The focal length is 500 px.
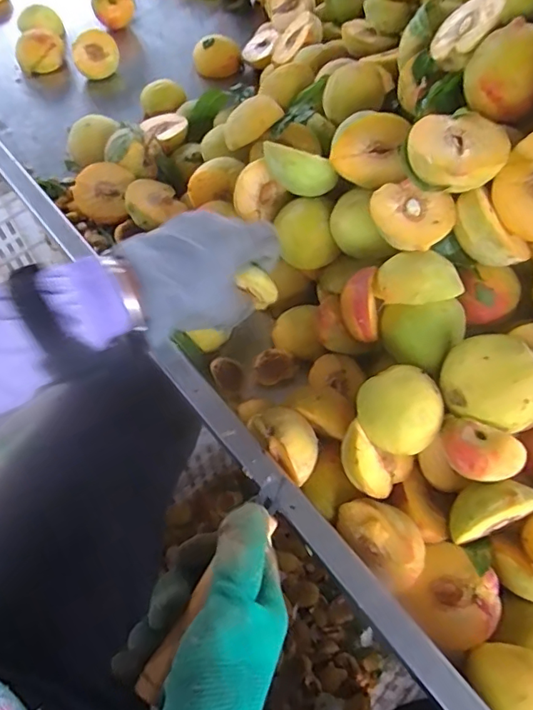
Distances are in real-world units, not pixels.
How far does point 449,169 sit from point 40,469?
434mm

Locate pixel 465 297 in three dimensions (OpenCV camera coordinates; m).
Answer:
(0.154, -0.045, 0.388)

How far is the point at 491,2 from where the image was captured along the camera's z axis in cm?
38.0

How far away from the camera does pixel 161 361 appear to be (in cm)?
41.5

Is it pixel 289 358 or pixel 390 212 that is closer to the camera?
pixel 390 212

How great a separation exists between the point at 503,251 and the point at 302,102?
26.6 cm

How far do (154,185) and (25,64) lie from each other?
330 millimetres

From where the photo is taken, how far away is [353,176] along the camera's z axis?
400 mm

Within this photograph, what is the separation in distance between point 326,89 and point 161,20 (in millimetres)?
448

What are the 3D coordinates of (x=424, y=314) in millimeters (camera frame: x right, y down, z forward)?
(117, -30, 369)

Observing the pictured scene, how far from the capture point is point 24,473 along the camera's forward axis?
473 millimetres

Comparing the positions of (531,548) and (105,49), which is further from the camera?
(105,49)

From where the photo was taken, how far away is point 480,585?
333 mm

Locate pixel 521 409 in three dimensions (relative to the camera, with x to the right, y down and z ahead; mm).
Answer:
(162, 34, 318)

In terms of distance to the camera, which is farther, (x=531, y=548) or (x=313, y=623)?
(x=313, y=623)

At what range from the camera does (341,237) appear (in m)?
0.413

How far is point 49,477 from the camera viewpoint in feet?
1.568

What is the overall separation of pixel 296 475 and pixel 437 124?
274 mm

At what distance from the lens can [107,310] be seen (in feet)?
1.051

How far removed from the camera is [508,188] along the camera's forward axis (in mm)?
355

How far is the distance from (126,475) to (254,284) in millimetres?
234

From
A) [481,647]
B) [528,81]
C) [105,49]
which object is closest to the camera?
[481,647]

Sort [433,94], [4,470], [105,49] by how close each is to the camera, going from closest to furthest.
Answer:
1. [433,94]
2. [4,470]
3. [105,49]
